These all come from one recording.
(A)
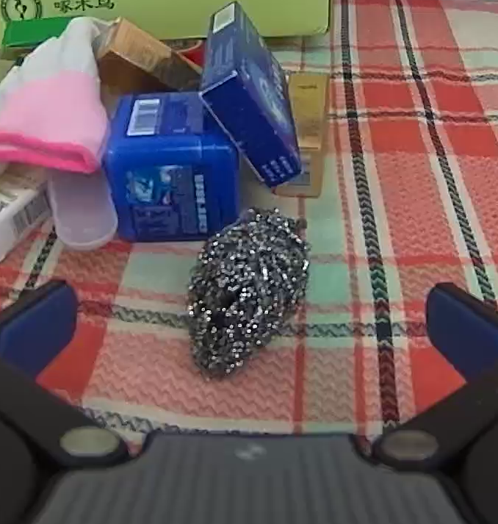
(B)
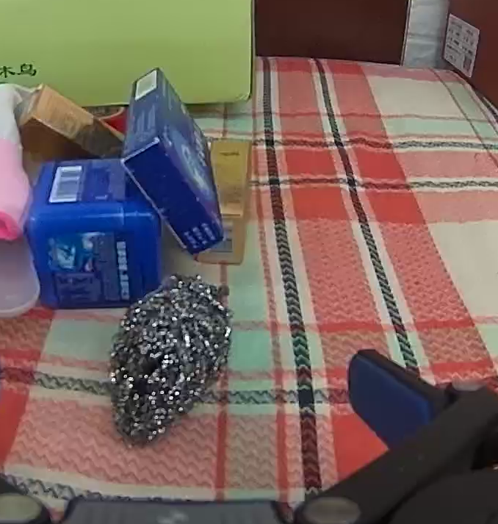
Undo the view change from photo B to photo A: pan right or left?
right
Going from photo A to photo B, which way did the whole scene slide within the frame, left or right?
left
